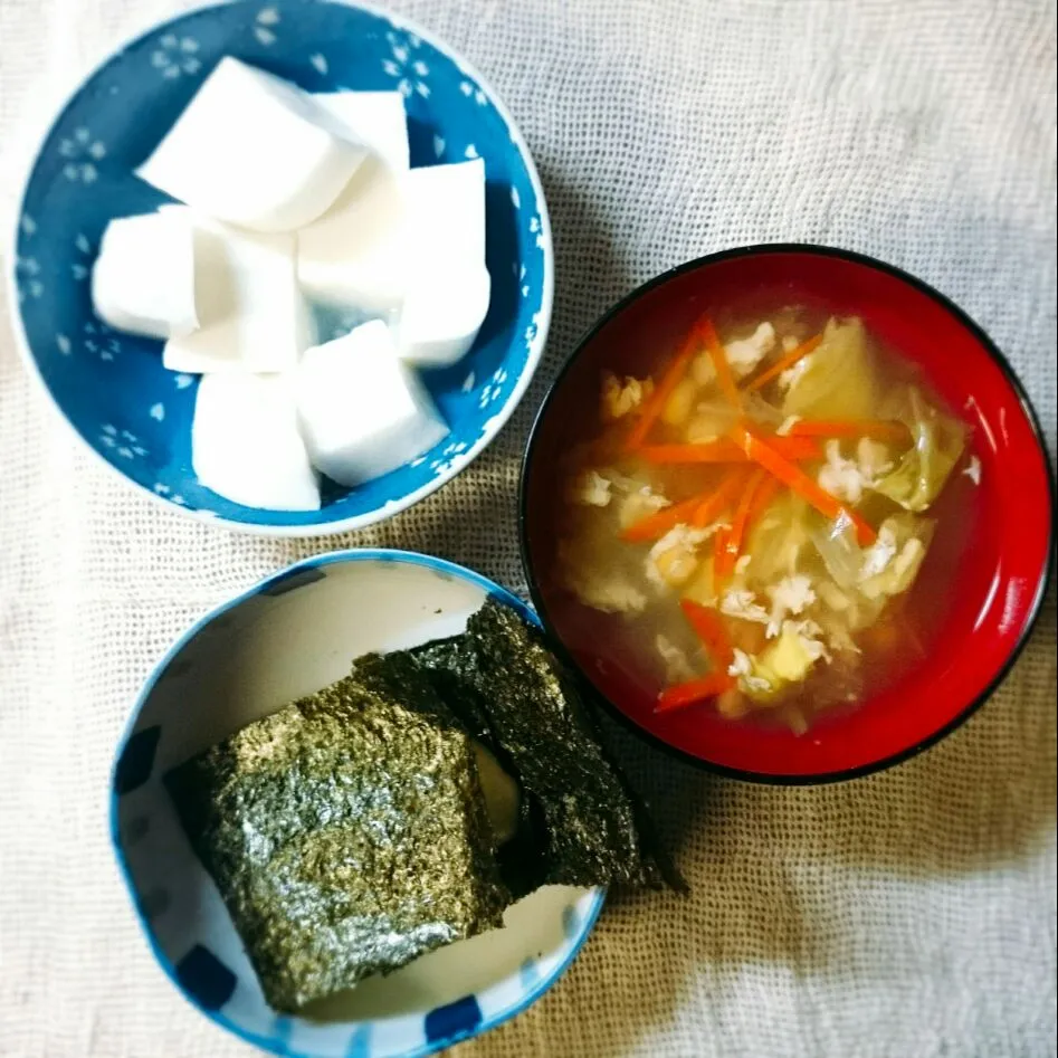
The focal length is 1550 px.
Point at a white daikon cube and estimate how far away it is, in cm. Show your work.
Pixel: (255, 151)
Edge pixels: (161, 142), (360, 162)
Apparent span = sqrt((360 - 161)^2 + (162 - 142)^2) = 200 px
Physical span ≈ 4.3 cm
Depth = focal length * physical span / apparent span = 1550 * 4.3 / 200 = 33.3 cm
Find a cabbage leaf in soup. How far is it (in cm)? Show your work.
Pixel: (924, 454)
Edge pixels: (909, 510), (935, 408)
Apparent span = sqrt((935 - 909)^2 + (510 - 408)^2) = 105 px
Physical span ≈ 2.3 cm
Depth = focal length * physical span / apparent span = 1550 * 2.3 / 105 = 34.0 cm
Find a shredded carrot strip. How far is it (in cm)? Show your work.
Pixel: (731, 451)
Edge pixels: (639, 451), (820, 449)
Apparent span = sqrt((820 - 639)^2 + (451 - 449)^2) = 181 px
Physical span ≈ 4.0 cm
Depth = focal length * physical span / apparent span = 1550 * 4.0 / 181 = 34.3 cm
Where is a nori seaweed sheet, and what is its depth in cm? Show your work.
Pixel: (343, 839)
Edge pixels: (172, 796), (497, 873)
Apparent span = sqrt((497 - 172)^2 + (873 - 796)^2) = 334 px
Physical span ≈ 7.3 cm
Depth = focal length * physical span / apparent span = 1550 * 7.3 / 334 = 33.9 cm
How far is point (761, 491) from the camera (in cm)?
34.2
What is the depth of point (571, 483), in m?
0.340
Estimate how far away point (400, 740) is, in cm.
33.5
